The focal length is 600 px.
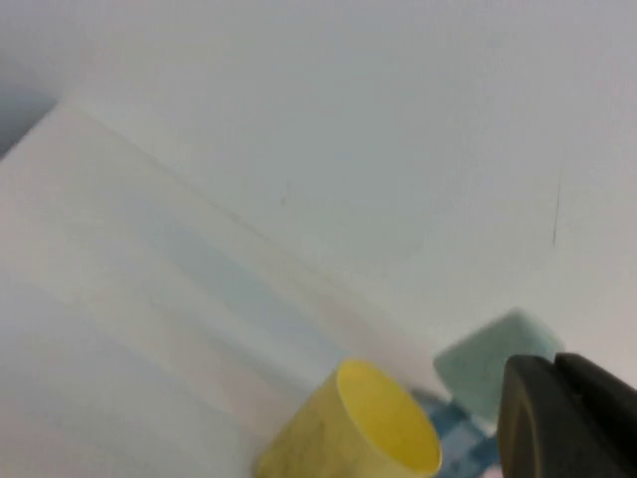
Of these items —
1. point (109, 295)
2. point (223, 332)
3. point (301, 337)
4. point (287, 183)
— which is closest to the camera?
point (109, 295)

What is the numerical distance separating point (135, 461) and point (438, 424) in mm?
307

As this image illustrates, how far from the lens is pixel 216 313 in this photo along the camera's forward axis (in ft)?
1.556

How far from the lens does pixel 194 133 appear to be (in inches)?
23.29

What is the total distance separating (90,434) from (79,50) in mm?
376

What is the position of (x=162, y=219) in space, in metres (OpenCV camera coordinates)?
(-0.133, -0.024, 0.527)

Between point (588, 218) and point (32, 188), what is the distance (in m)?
0.549

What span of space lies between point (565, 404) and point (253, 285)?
47.3cm

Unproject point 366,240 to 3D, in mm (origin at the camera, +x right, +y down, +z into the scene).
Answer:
(57, -7, 663)

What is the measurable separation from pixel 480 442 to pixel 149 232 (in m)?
0.356

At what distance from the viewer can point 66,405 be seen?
311mm

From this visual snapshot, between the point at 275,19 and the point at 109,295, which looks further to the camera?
the point at 275,19

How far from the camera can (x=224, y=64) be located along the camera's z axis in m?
0.561

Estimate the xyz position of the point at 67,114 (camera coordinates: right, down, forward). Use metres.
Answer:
(-0.226, -0.121, 0.553)

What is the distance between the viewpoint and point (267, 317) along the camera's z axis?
1.730 ft

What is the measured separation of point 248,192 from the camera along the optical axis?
2.055 feet

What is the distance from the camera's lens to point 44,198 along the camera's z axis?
0.432m

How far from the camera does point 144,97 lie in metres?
0.571

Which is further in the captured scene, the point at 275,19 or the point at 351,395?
the point at 275,19

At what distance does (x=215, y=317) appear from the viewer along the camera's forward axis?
1.540ft

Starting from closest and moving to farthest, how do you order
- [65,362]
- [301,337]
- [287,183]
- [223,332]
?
[65,362], [223,332], [301,337], [287,183]

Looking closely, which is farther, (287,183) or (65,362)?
(287,183)

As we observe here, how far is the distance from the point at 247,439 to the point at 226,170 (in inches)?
12.09
